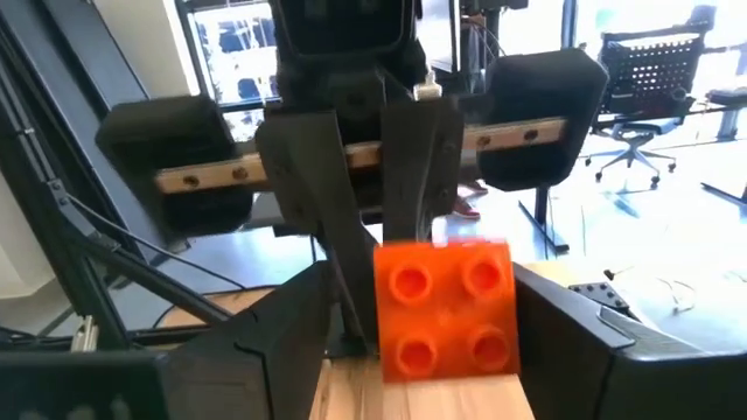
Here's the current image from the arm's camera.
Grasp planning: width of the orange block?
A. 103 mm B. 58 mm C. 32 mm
C. 32 mm
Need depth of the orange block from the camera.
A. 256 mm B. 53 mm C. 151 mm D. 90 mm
D. 90 mm
